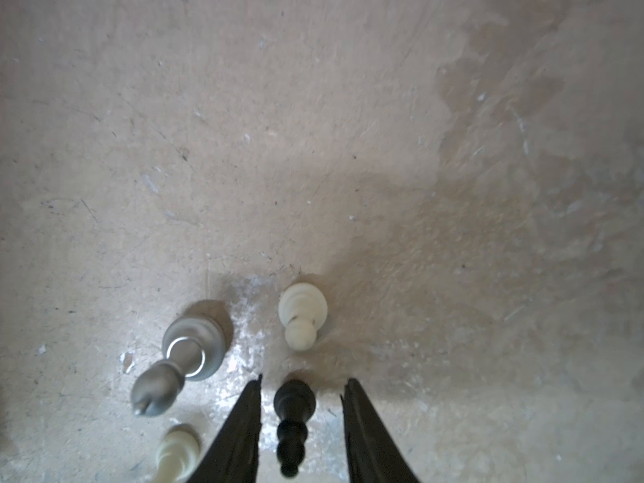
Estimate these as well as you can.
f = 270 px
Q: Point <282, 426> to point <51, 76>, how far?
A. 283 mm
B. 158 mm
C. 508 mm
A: B
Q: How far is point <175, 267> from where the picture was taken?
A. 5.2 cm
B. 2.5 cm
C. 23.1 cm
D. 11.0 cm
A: D
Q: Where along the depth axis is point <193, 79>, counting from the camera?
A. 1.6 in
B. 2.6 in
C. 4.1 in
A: C
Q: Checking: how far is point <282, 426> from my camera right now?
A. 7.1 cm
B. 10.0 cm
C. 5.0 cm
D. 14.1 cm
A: B
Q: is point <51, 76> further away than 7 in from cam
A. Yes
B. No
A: B
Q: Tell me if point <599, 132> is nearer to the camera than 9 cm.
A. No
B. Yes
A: A
